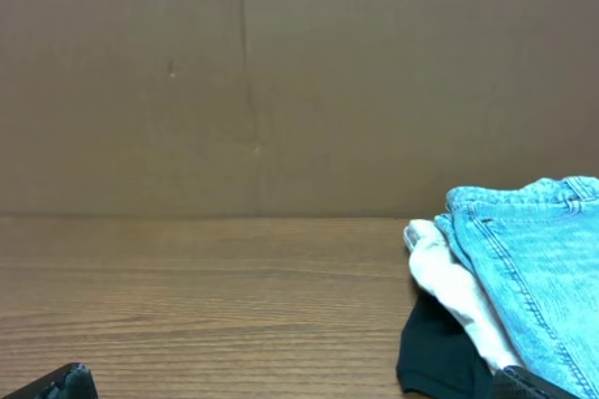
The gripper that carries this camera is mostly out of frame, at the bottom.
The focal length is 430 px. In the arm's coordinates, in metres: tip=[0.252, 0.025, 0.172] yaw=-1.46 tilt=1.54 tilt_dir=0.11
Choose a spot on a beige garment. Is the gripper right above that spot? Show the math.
Beige garment: pixel (452, 279)
Where the gripper would land: below the image
Gap right in the image ~ 0.140 m
Gap up in the image ~ 0.262 m
Image right, in the arm's axes = (cos(yaw), sin(yaw)) = (cos(-1.46), sin(-1.46)) = (0.111, -0.994)
Image up, in the arm's axes = (-sin(yaw), cos(yaw)) = (0.994, 0.111)
Move = gap right * image right + gap up * image up = 0.140 * (0.111, -0.994) + 0.262 * (0.994, 0.111) = (0.276, -0.110) m
Target = tip + move = (0.252, 0.025) + (0.276, -0.110) = (0.528, -0.085) m
Distance to move = sqrt(0.276**2 + (-0.110)**2) = 0.297 m
Lined up (within 0.02 m)? 0.297 >= 0.02, so no
